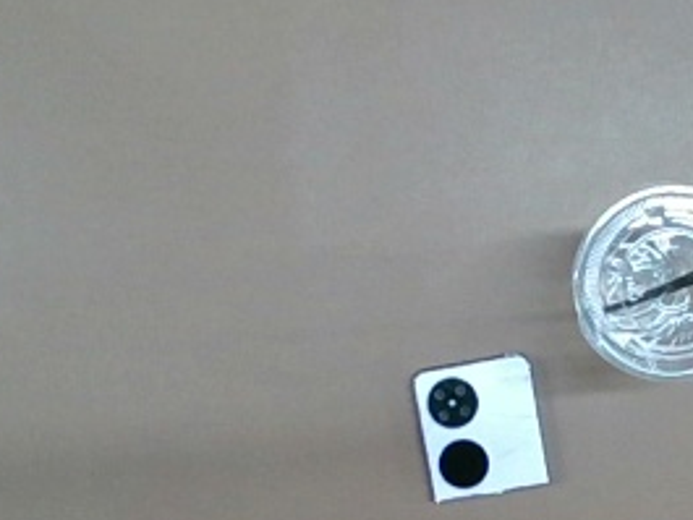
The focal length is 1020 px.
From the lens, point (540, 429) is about 0.629 meters away.
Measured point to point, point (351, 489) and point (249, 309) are 0.132 meters apart.
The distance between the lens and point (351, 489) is 0.650 meters.
